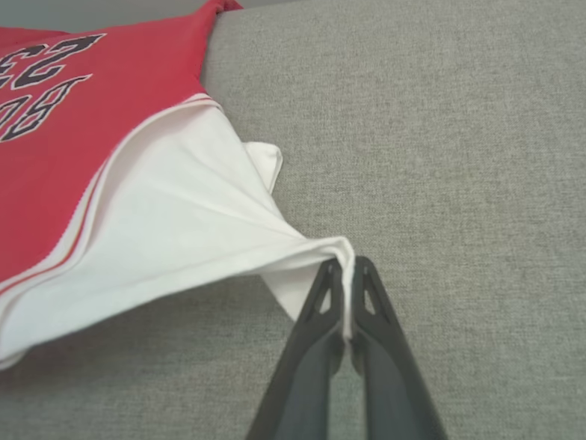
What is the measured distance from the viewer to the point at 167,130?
7.50 inches

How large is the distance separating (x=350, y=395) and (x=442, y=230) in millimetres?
77

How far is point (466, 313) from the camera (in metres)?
0.133

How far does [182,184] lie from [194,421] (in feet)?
0.316

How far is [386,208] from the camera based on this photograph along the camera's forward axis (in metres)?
0.161

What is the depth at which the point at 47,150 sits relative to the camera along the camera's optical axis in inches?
8.36

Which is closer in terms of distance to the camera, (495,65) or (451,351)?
(451,351)

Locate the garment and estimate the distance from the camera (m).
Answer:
(155,219), 0.160 m

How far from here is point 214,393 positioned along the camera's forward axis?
0.140 metres

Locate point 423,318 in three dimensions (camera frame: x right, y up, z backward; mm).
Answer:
(50, -38, -136)

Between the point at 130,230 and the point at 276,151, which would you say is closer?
the point at 130,230

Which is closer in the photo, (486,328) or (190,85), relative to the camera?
(486,328)

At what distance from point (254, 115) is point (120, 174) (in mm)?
74

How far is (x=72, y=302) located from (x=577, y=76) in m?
0.257

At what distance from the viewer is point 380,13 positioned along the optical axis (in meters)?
0.239

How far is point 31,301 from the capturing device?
14.6 centimetres

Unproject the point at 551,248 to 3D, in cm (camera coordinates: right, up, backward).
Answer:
(10.6, -1.2, -13.8)

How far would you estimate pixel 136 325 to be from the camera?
16.0 centimetres
